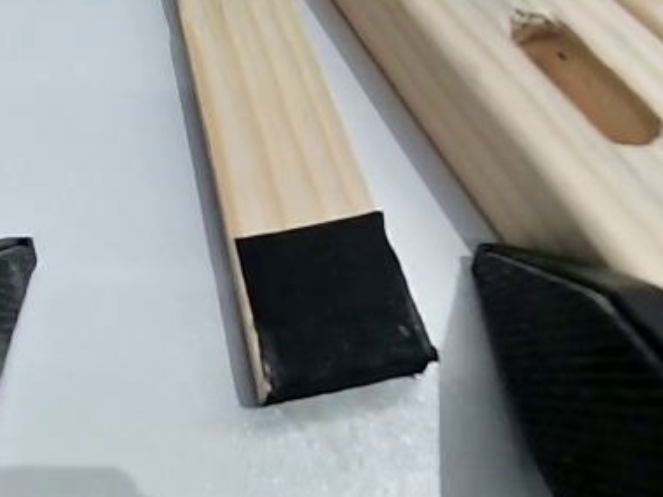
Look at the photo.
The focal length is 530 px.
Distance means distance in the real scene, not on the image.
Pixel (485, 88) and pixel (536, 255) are 3.2 cm apart.
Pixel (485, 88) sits 10.2 cm from the camera.
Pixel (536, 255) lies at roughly 9.3 cm from the camera.
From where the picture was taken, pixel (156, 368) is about 8.9 cm away.
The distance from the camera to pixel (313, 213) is 9.2 cm.
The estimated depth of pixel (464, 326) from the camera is 10.1 cm.
